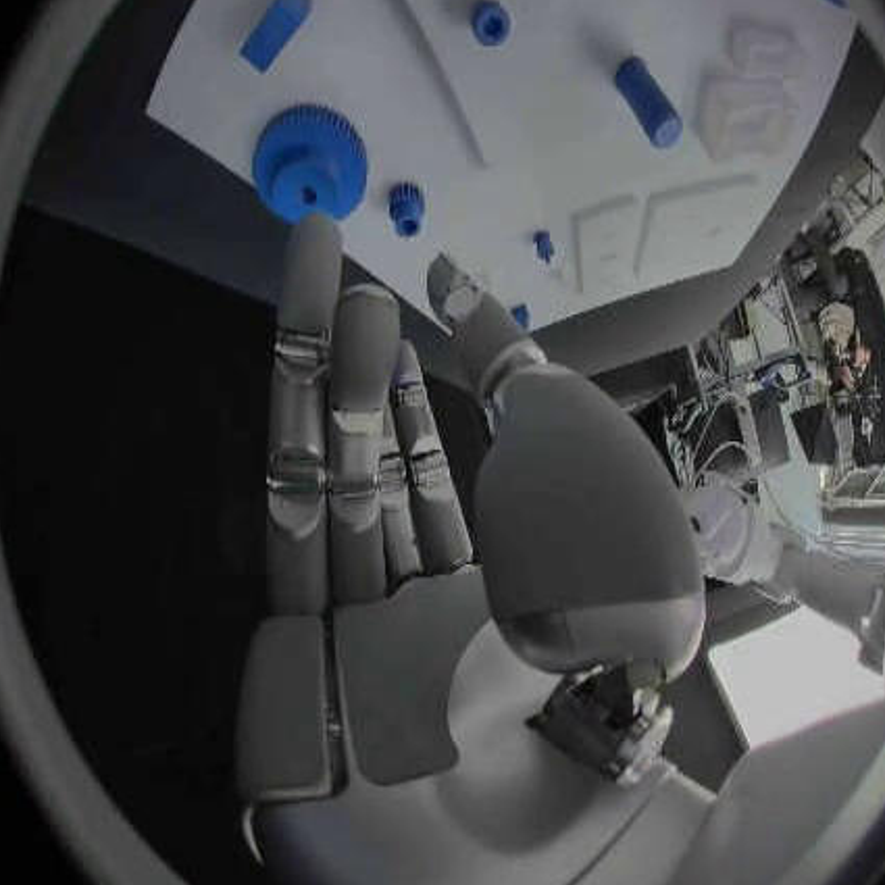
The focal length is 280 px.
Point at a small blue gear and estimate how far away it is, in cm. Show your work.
Position in the image: (409, 207)
Edge pixels: (406, 182), (406, 236)
Size in the image = 236 − 182 = 54 px
Actual size ≈ 2.7 cm
Depth = focal length × actual size / size in the image = 280 × 2.7 / 54 = 14.0 cm
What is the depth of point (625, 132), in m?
0.117
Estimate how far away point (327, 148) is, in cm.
9.8
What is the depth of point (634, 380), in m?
1.270
